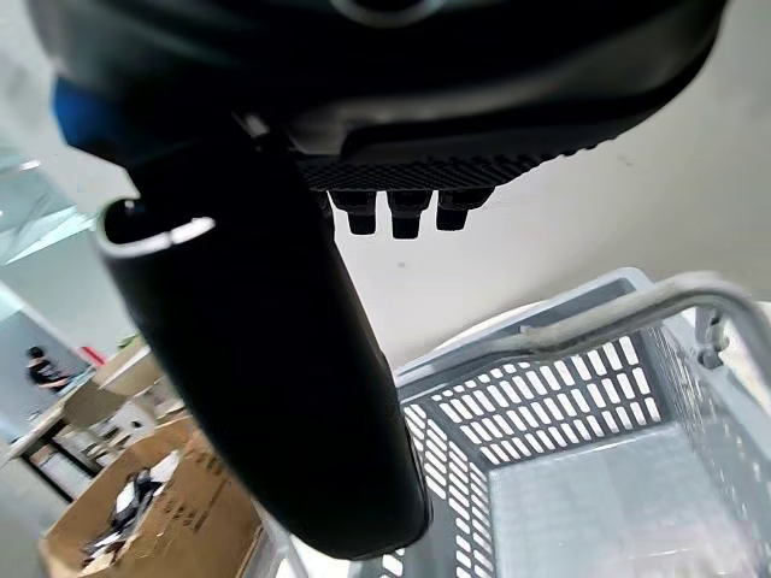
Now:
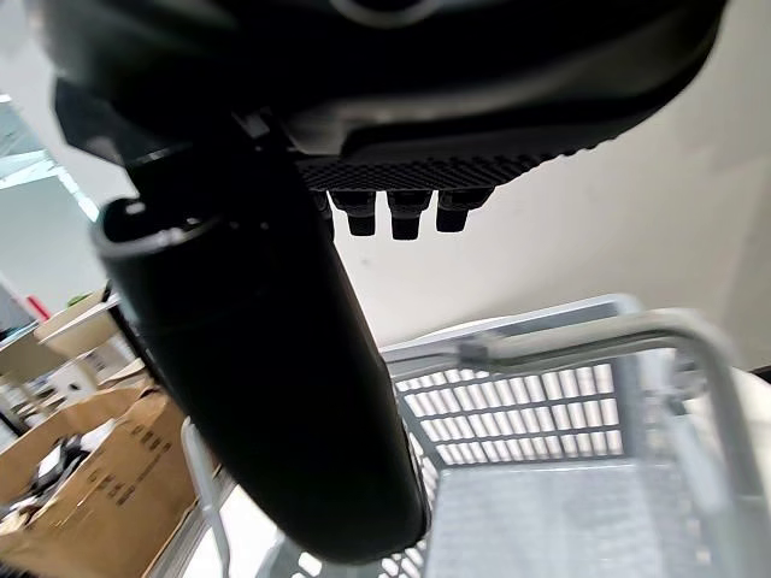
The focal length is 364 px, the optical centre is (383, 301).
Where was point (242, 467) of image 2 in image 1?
on the gripper
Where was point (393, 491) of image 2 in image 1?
on the gripper
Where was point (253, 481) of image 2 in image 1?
on the gripper
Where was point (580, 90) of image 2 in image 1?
on the gripper
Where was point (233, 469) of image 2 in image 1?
on the gripper
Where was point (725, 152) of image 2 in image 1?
out of view
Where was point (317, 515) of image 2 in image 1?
on the gripper
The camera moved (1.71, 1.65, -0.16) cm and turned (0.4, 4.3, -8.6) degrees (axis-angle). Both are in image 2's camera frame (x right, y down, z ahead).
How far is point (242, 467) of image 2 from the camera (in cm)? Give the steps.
Same point in image 1: it moves with the camera, so can't triangulate
Estimated depth ≈ 7.0 cm
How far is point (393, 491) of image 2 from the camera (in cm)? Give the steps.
Same point in image 1: it moves with the camera, so can't triangulate
Estimated depth ≈ 8.1 cm
